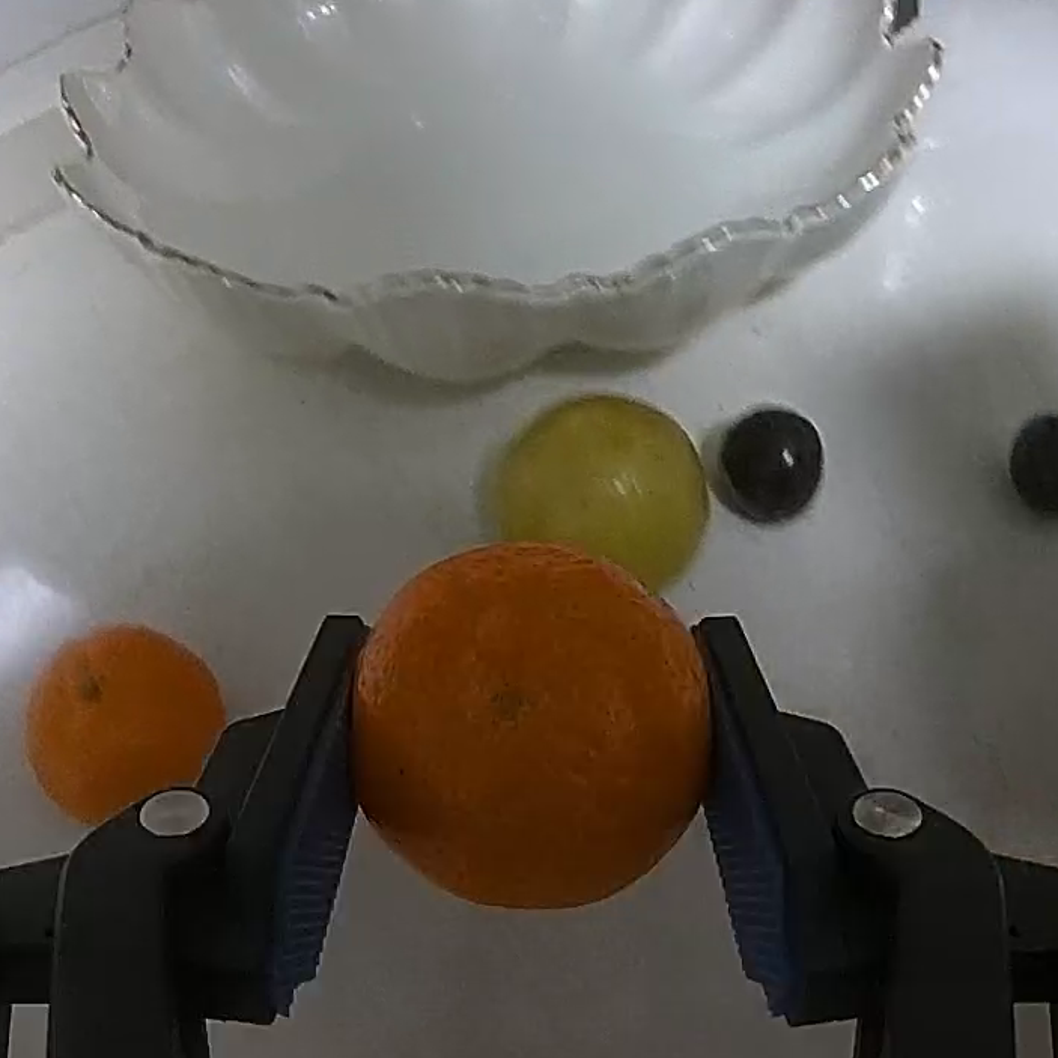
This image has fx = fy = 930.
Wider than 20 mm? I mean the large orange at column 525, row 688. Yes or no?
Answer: yes
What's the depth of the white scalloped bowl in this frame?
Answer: ~341 mm
